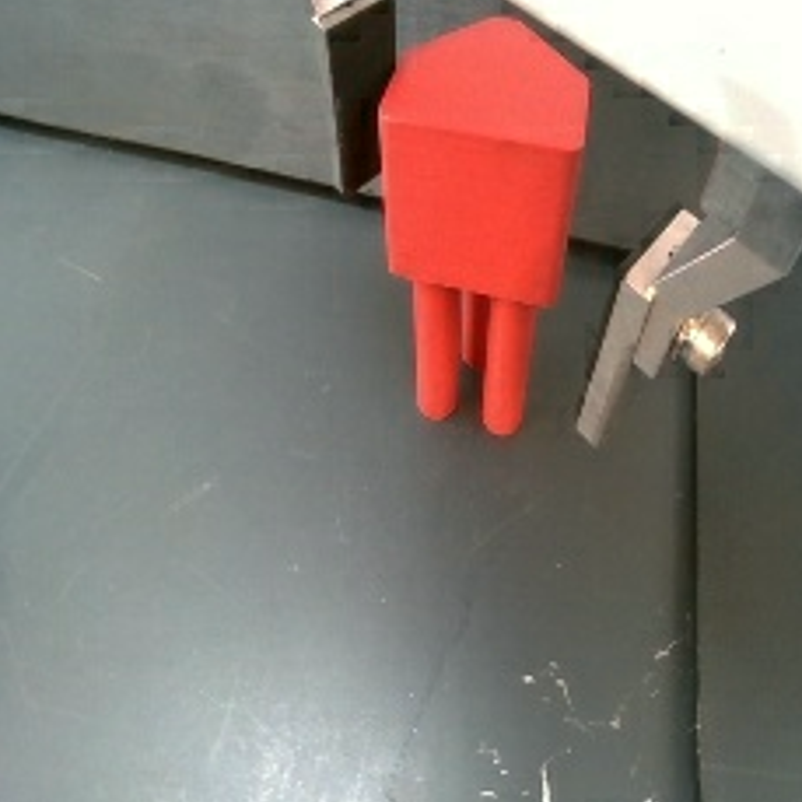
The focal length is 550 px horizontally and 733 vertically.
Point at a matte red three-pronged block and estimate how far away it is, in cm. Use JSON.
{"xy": [485, 124], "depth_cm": 13.6}
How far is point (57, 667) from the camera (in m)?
0.172
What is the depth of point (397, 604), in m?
0.181
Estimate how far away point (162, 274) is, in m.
0.259
